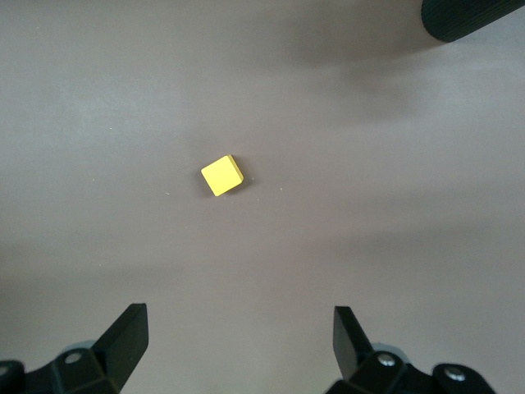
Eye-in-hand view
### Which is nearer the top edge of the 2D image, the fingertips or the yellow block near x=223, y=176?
the yellow block near x=223, y=176

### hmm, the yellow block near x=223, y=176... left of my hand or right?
left

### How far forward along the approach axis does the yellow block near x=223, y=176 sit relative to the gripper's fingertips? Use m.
0.346 meters

